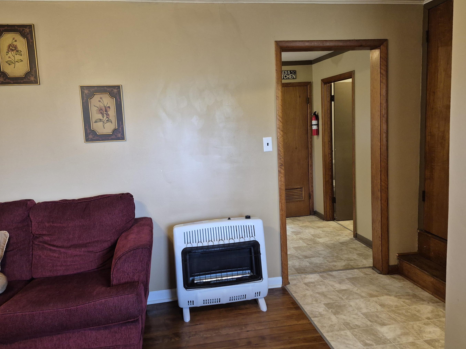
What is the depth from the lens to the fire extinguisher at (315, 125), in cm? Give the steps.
Opposite edges: (315, 111), (315, 135)
Real size across the line of sight ≈ 33.8 cm
Size in pixels = 135 − 111 = 24 px
Focal length ≈ 350 px
Depth = focal length × real size ÷ size in pixels = 350 × 33.8 ÷ 24 = 492.9 cm
